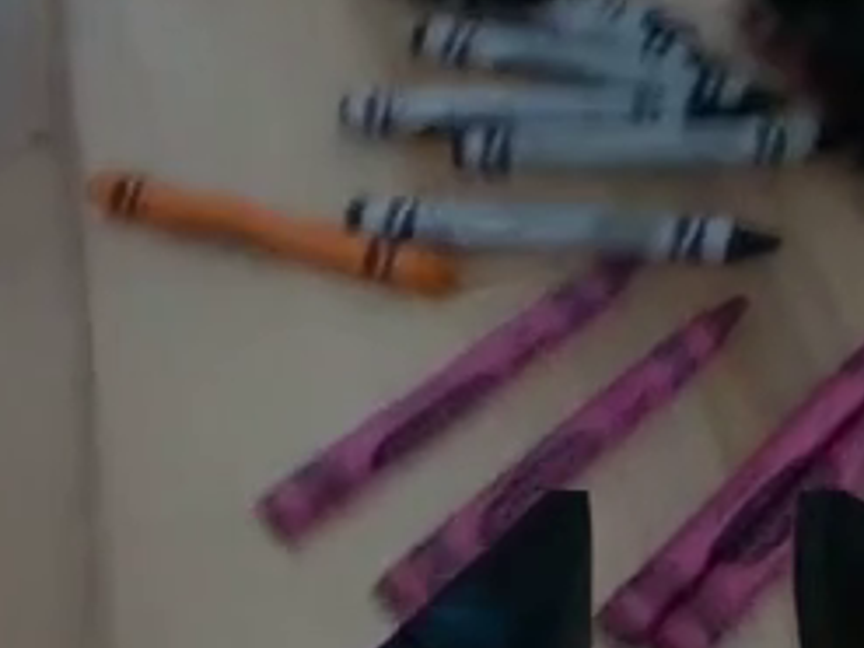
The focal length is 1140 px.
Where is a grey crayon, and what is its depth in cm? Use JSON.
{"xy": [470, 225], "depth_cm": 24.1}
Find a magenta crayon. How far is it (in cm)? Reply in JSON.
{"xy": [655, 376], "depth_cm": 21.9}
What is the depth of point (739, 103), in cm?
26.2
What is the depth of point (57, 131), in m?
0.269
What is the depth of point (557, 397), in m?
0.222
